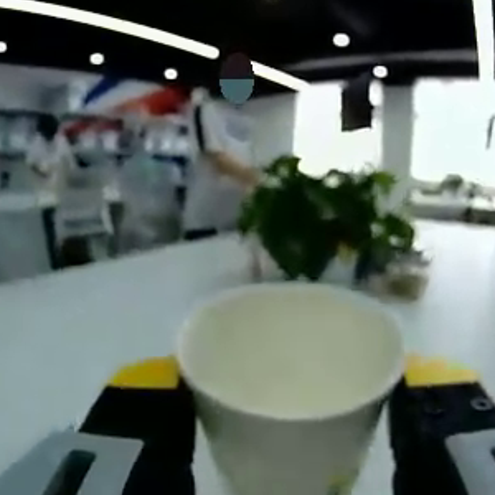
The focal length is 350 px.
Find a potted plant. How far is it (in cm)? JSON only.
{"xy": [320, 218], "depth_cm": 65.0}
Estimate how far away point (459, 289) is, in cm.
78.4
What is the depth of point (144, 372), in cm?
9.3
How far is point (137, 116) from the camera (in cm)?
520.9
